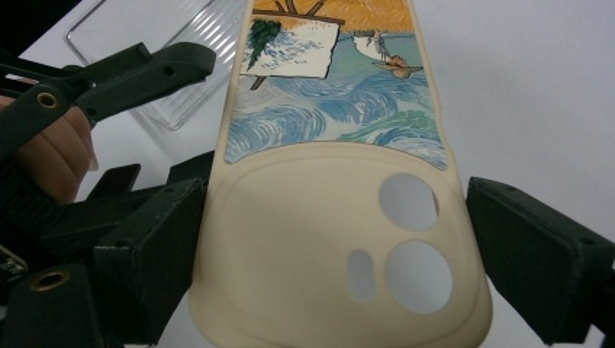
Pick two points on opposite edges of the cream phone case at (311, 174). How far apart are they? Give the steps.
Physical size ≈ 6.8 cm
Endpoints: (212, 174), (457, 174)
Apparent size = 457 − 212 = 245 px
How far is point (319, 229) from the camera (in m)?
0.079
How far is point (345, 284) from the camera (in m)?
0.076
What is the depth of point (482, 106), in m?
0.246
